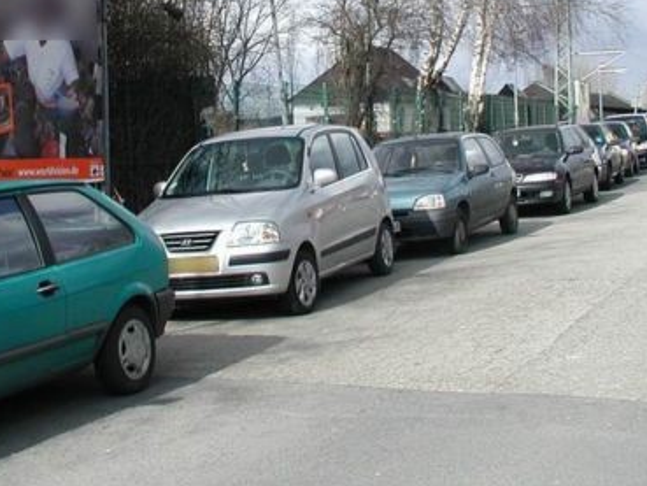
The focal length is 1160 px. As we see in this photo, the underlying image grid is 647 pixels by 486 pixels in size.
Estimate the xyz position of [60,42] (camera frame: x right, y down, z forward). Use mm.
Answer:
(-3040, -2305, 13228)

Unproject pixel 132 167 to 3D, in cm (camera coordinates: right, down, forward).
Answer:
(-266, -105, 1608)

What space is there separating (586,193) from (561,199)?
2563mm

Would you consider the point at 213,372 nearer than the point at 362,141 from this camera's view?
Yes

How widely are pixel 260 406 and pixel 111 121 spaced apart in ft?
28.6

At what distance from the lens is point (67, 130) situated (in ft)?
43.8

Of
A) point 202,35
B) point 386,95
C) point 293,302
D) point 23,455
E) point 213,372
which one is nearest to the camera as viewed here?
point 23,455

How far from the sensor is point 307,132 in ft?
40.5

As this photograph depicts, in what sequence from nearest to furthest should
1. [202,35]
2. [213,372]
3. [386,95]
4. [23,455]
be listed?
[23,455] < [213,372] < [202,35] < [386,95]

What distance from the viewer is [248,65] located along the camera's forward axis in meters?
32.8

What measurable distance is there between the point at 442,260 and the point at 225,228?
5.10m

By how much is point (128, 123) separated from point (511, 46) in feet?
61.9

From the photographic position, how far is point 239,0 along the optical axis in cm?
3256

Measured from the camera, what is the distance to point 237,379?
27.9 ft

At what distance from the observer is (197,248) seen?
10.8 metres

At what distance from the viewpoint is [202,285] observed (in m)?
10.8

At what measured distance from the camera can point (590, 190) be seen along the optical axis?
2374 cm

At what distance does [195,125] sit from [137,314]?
9603mm

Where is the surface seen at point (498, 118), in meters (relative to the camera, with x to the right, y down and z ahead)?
(5.70, -4.04, 37.48)

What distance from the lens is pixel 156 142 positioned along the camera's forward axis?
16613 millimetres

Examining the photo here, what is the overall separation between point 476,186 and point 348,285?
3.84 m

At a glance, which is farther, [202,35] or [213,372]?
[202,35]
